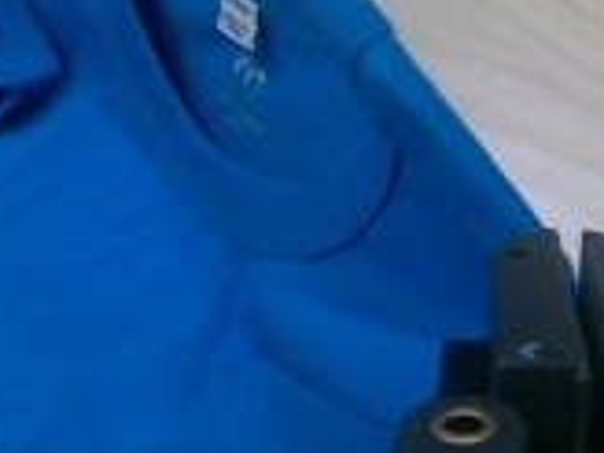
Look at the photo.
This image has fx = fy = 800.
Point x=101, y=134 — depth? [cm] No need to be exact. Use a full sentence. From where the picture was taken, point x=101, y=134 is about 25 centimetres away.
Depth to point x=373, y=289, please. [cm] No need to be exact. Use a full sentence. The camera's distance to point x=373, y=289 comes out to 19 centimetres.
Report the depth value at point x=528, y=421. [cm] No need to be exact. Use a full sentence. The camera is separated from point x=528, y=421 by 7 centimetres.
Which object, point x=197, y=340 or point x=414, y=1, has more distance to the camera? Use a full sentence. Of the pair point x=197, y=340 and point x=414, y=1, the one farther out is point x=414, y=1.
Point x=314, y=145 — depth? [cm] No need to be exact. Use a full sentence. In this image, the depth of point x=314, y=145 is roughly 20 centimetres.
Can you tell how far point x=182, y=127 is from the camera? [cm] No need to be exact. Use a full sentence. From the lens, point x=182, y=127 is about 23 centimetres away.
